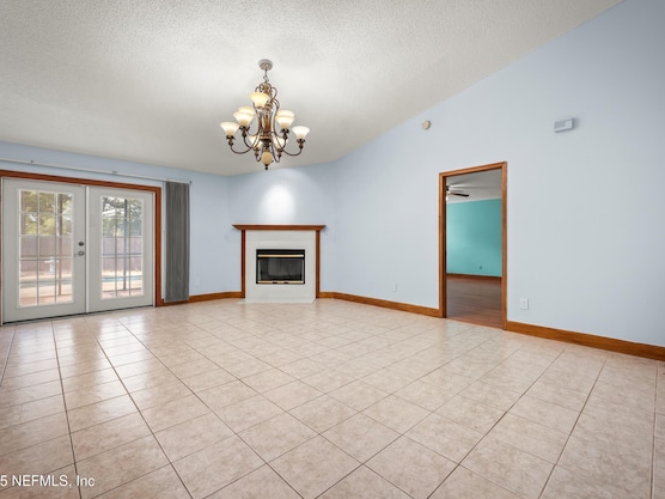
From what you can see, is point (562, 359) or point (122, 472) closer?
point (122, 472)

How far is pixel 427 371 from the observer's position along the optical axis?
2626 mm

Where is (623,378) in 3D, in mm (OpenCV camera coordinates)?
(2312, 1024, 2381)

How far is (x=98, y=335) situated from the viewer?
13.0 feet

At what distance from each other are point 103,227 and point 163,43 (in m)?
3.81

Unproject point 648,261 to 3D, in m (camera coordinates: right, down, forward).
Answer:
(2.95, 0.11, 2.78)

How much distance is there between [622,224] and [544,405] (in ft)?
6.86

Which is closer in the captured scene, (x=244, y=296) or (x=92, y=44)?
(x=92, y=44)

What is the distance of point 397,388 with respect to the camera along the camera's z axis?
7.65 feet

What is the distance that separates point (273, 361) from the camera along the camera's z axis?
2930 mm

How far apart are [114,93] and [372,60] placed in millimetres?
2700

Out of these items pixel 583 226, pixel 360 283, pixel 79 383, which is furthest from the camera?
pixel 360 283

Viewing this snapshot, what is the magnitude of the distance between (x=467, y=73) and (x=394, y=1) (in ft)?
5.51

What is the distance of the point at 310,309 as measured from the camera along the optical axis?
17.4ft

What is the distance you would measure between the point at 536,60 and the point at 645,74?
3.37 ft

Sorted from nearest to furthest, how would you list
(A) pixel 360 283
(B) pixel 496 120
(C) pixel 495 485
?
(C) pixel 495 485, (B) pixel 496 120, (A) pixel 360 283

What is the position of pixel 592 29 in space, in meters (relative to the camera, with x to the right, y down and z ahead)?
(2.62, -2.21, 3.03)

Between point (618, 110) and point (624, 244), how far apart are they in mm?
1301

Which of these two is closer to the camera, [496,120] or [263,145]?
[263,145]

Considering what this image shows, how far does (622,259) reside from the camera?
2916mm

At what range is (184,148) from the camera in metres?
5.07

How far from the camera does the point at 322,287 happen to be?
6.33 metres

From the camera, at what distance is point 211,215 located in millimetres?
6528
